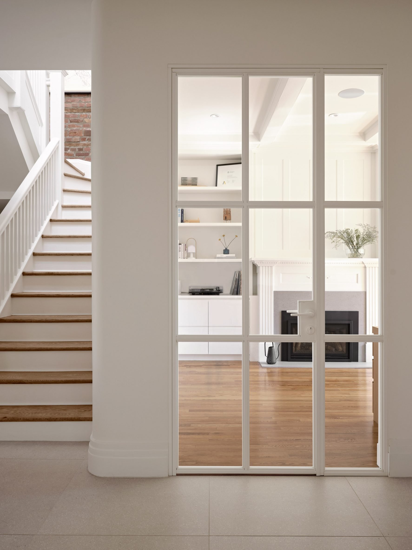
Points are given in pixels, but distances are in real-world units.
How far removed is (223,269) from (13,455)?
5.63 feet

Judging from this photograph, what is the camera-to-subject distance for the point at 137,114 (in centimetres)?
215

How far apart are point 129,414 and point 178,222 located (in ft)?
3.63

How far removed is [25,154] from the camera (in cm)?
439

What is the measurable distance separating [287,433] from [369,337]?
2.34 feet

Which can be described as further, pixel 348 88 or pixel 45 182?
pixel 45 182

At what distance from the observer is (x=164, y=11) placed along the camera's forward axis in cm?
213

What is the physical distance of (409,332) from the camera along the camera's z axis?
2176 millimetres

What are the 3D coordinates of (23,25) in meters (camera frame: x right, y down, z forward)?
(-1.14, -1.56, 2.44)

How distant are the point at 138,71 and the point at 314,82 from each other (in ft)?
3.24

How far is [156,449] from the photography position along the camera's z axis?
2164 millimetres

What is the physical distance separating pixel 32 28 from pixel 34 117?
2076 millimetres

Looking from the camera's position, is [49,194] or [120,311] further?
[49,194]

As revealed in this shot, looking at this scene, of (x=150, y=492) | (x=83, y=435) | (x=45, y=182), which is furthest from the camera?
(x=45, y=182)

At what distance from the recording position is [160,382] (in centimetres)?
217

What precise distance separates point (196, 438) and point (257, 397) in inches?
16.3

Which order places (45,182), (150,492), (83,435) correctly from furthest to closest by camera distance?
(45,182) > (83,435) > (150,492)

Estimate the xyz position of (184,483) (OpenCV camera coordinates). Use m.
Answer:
(-0.12, 1.11, 2.08)

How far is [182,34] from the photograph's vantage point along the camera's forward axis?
7.01 ft

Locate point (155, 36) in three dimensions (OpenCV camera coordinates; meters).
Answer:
(-0.28, -1.30, 2.13)

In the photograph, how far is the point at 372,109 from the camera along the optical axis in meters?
2.20

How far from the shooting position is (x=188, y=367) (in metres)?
2.21
